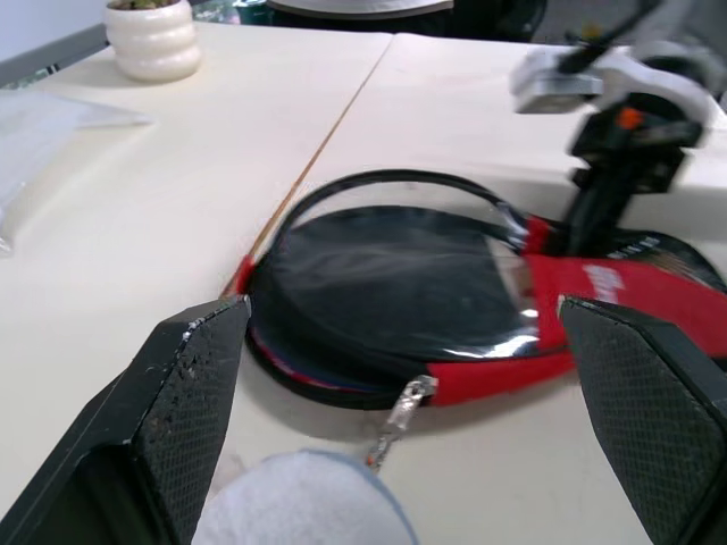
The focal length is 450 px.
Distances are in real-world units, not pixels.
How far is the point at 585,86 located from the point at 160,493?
25.9cm

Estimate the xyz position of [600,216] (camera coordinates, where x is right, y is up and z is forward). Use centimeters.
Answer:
(13.8, 3.5, 26.0)

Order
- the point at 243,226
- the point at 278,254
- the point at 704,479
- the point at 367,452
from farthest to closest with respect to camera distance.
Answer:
the point at 243,226
the point at 278,254
the point at 367,452
the point at 704,479

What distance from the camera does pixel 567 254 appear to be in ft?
0.88

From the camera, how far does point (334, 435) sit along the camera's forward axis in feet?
0.65

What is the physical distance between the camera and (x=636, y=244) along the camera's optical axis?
0.893 ft

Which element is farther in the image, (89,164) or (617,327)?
(89,164)

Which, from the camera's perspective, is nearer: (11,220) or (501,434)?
(501,434)

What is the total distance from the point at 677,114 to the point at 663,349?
21.7 cm

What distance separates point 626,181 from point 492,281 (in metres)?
0.10

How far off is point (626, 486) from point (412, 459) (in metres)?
0.12

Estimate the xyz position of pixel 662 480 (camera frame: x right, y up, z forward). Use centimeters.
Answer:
(4.5, -3.1, 6.7)

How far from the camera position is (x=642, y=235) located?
278 millimetres

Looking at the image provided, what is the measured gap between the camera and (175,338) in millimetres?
71

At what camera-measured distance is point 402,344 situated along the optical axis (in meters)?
0.21

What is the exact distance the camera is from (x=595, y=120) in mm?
244

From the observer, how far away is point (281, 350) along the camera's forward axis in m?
0.21

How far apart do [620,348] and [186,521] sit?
7.7 cm

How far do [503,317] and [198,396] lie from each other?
0.597 feet

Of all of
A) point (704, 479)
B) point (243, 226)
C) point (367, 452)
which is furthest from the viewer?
point (243, 226)

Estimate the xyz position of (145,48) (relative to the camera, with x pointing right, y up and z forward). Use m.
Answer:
(-0.247, 0.259, 0.503)

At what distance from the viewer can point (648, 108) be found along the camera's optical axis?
22.9 cm

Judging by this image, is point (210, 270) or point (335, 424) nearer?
point (335, 424)
